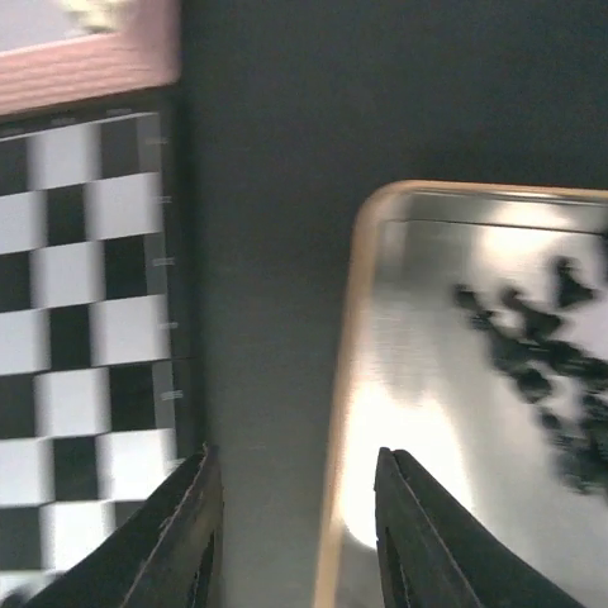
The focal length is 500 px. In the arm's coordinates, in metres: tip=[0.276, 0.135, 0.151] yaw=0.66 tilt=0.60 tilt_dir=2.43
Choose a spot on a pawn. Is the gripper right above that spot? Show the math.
Pawn: pixel (571, 291)
Spot straight below the gripper: (330, 427)
Gap right in the picture ≈ 0.104 m
Gap up in the picture ≈ 0.055 m
Picture right, in the arm's axes = (cos(yaw), sin(yaw)) = (cos(0.66), sin(0.66)) = (0.790, 0.613)
Picture up, in the arm's axes = (-sin(yaw), cos(yaw)) = (-0.613, 0.790)
Move = gap right × picture right + gap up × picture up = 0.104 × (0.790, 0.613) + 0.055 × (-0.613, 0.790) = (0.048, 0.107) m
Goal = tip + move = (0.276, 0.135) + (0.048, 0.107) = (0.324, 0.242) m
Distance to move = √(0.048² + 0.107²) = 0.117 m
Lined up (within 0.02 m)? 0.117 ≥ 0.02, so no
